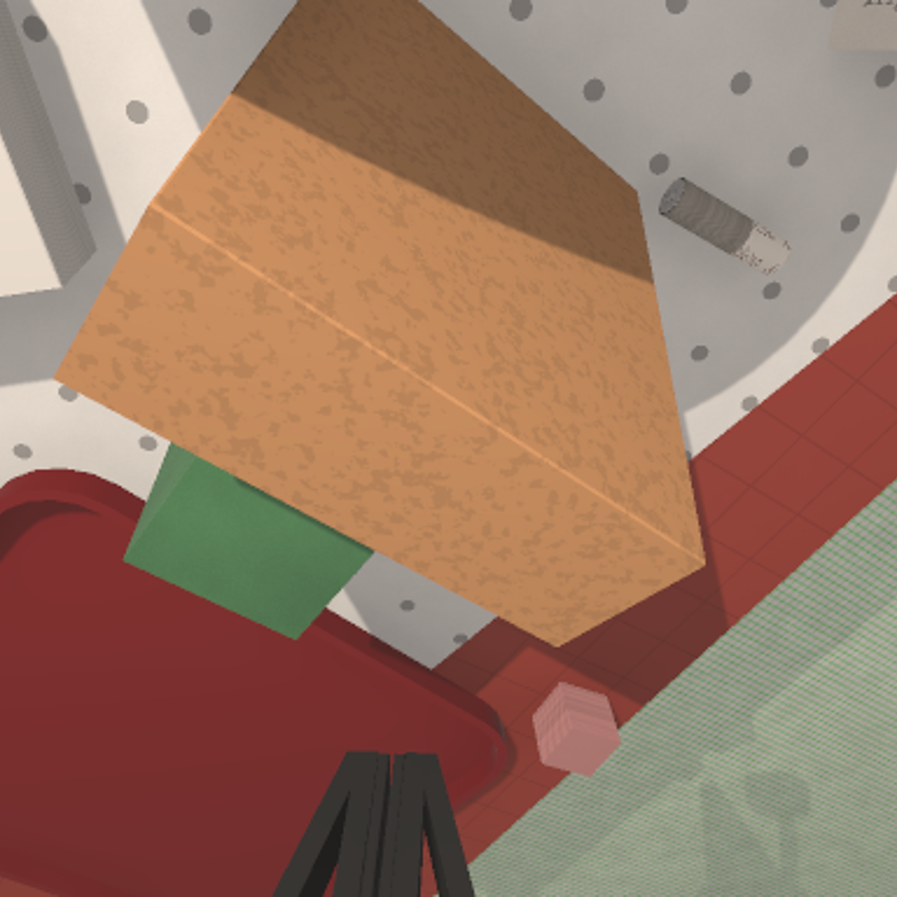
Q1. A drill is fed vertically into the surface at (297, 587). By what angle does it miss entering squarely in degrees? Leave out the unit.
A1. 0

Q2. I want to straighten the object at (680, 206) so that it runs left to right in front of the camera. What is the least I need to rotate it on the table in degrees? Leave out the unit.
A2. 29

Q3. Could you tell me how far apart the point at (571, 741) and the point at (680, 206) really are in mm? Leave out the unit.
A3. 268

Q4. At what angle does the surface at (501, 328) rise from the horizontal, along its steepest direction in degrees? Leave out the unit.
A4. 75

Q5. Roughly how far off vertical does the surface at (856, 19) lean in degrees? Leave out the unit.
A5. 54

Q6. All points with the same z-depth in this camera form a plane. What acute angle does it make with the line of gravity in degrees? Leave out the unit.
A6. 57

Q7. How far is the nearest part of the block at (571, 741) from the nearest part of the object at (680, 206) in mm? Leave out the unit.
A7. 235

